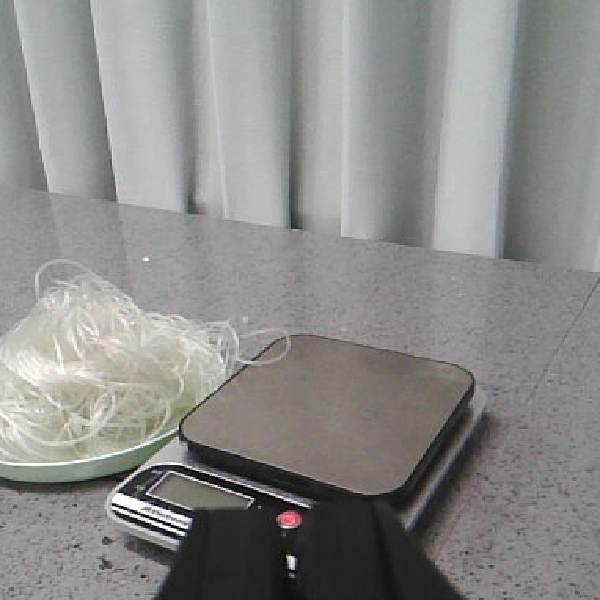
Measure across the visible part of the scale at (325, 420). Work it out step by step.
Actual size ≈ 18.4 cm
Edges: (163, 448), (479, 420)
Size in pixels = √((479 - 163)² + (448 - 420)²) = 317 px
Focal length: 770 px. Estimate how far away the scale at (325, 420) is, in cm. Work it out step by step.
Distance = focal length · actual size / size in pixels = 770 · 18.4 / 317 = 44.7 cm
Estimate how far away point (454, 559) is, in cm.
38.0
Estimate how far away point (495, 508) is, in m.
0.41
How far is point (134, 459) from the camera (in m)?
0.45
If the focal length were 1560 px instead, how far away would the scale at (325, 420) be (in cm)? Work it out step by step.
Distance = focal length · actual size / size in pixels = 1560 · 18.4 / 317 = 90.5 cm
